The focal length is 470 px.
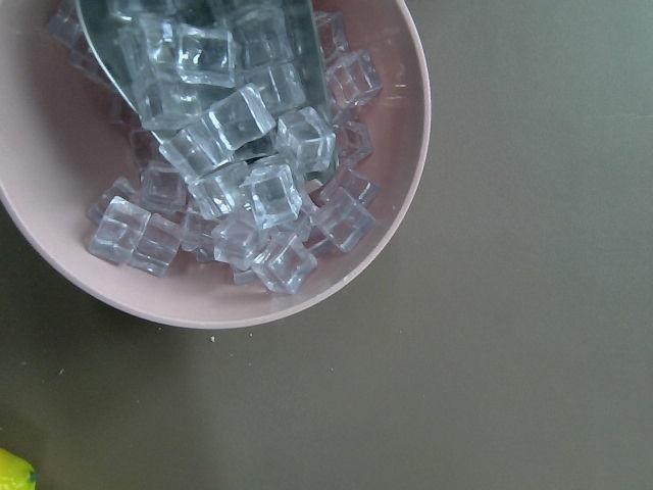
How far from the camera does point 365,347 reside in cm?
33.2

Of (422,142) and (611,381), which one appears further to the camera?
(611,381)

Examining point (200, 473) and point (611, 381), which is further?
point (611, 381)

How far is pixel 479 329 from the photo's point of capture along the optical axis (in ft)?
1.121

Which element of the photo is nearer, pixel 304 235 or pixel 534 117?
pixel 304 235

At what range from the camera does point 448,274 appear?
1.098ft

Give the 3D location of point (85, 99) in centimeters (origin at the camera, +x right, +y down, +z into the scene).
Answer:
(-13.4, -8.0, 26.1)

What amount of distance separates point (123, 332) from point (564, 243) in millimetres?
314

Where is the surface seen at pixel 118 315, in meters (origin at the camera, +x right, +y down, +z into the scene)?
(-0.137, 0.048, 0.309)

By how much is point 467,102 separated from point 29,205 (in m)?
0.269

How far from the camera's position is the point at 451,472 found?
34.9 centimetres

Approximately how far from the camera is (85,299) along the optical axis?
306 millimetres

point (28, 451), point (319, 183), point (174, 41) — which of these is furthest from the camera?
point (28, 451)

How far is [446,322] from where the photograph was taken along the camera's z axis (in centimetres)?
33.8

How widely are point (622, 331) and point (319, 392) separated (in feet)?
0.766

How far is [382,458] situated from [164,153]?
25.8 centimetres

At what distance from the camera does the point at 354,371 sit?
1.092 feet

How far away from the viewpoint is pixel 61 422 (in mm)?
311

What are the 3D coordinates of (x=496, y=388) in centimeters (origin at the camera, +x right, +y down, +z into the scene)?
(12.4, 10.7, 34.8)

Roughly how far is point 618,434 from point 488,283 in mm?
165

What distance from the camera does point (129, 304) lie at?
216mm

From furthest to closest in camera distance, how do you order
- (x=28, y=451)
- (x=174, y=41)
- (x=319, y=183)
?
(x=28, y=451), (x=319, y=183), (x=174, y=41)

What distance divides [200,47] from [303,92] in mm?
51
